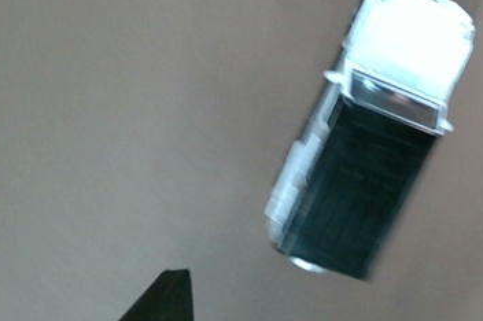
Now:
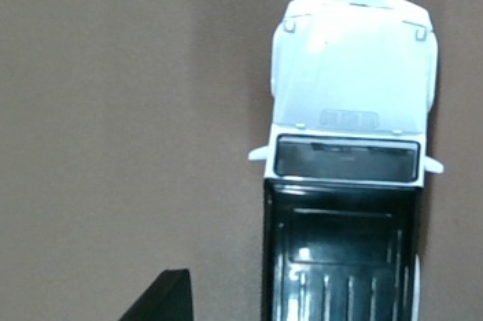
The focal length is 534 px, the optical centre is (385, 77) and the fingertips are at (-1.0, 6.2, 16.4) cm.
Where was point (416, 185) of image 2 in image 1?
[435, 132]
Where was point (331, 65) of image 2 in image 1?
[400, 33]
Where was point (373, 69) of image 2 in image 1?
[427, 46]
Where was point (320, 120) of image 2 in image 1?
[380, 68]
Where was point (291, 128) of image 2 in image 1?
[360, 66]
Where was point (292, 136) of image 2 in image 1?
[360, 72]
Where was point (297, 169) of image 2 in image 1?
[360, 95]
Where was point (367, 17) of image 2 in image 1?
[434, 9]
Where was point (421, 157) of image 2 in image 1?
[441, 117]
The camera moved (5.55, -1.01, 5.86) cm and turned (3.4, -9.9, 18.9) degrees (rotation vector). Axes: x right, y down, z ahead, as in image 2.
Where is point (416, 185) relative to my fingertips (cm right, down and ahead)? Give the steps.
Same point in image 1: (435, 132)
Lens distortion: small
Corrected for the turn = (435, 132) rotated by (-3.4, 9.9, -18.9) degrees = (551, 131)
Disparity in x = 551 - 416 = 135 px
Pixels from centre = 551 - 385 = 166 px
Depth = (focal length · move right - pixels from centre · move ahead) / disparity = (534 · 5.55 - 166 · 5.86) / 135 = (2963.7 - 972.76) / 135 = 1990.94 / 135 = 14.7 cm
Right of the camera = (x - centre x) · depth / focal length = (416 - 385) · 14.7 / 534 = 0.9 cm
Down from the camera = (y - centre y) · depth / focal length = (185 - 77) · 14.7 / 534 = 3.0 cm
From the fingertips = (right, down, depth) - fingertips = (0.9, 3.0, 14.7) - (-1.0, 6.2, 16.4) = (1.9, -3.2, -1.7) cm
Is that point where the fingertips would close? no
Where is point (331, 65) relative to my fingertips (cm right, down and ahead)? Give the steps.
Same point in image 1: (400, 33)
Lens distortion: small
Corrected for the turn = (400, 33) rotated by (-3.4, 9.9, -18.9) degrees = (482, 46)
Disparity in x = 482 - 331 = 151 px
Pixels from centre = 482 - 385 = 97 px
Depth = (focal length · move right - pixels from centre · move ahead) / disparity = (534 · 5.55 - 97 · 5.86) / 151 = (2963.7 - 568.42) / 151 = 2395.28 / 151 = 15.9 cm
Right of the camera = (x - centre x) · depth / focal length = (331 - 385) · 15.9 / 534 = -1.6 cm
Down from the camera = (y - centre y) · depth / focal length = (65 - 77) · 15.9 / 534 = -0.4 cm
From the fingertips = (right, down, depth) - fingertips = (-1.6, -0.4, 15.9) - (-1.0, 6.2, 16.4) = (-0.6, -6.6, -0.5) cm
Is that point where the fingertips would close? no
